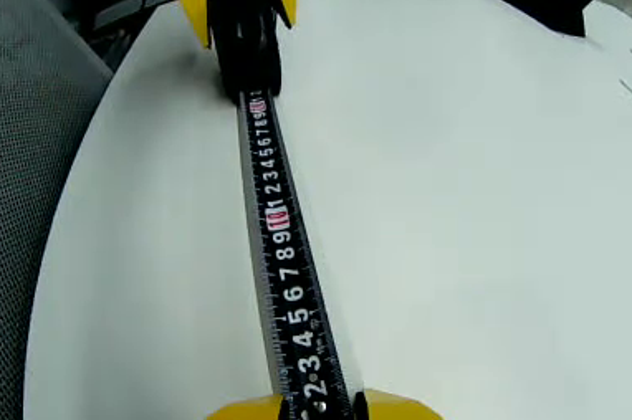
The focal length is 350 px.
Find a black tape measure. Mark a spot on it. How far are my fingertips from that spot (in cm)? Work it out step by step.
Where the fingertips would meet: at (324, 391), depth: about 12.5 cm
Black tape measure: at (296, 333), depth: about 13.5 cm
Forward = object depth - fingertip depth = 13.5 - 12.5 = 1.0 cm
Right of the fingertips: about -1.1 cm
Down from the fingertips: about -2.1 cm
Total distance = sqrt(forward^2 + right^2 + down^2) = sqrt(1.0^2 + (-1.1)^2 + (-2.1)^2) = 2.6 cm
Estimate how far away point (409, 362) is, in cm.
13.2
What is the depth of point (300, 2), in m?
0.389
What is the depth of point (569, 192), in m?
0.178
